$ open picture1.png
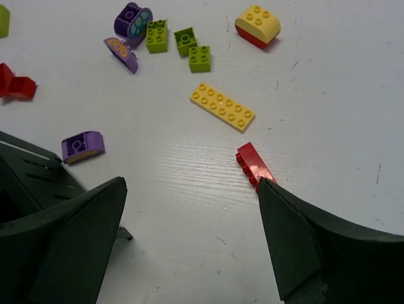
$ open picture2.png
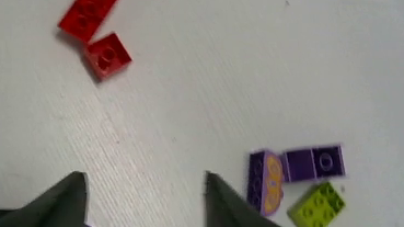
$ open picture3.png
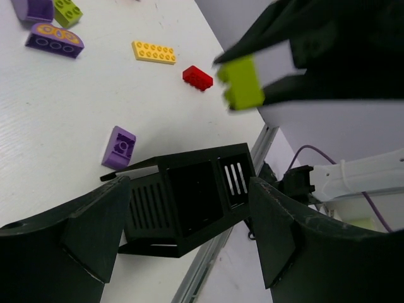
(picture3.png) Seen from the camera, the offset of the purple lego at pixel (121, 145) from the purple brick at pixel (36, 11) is 8.6 cm to the right, 16.3 cm down and 6.4 cm forward.
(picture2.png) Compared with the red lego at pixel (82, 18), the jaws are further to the right in the image.
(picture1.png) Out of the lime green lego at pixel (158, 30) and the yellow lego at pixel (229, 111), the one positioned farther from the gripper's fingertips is the lime green lego.
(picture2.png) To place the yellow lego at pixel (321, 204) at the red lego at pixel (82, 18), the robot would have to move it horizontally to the left in the image.
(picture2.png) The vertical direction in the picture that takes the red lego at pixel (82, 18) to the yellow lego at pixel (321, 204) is down.
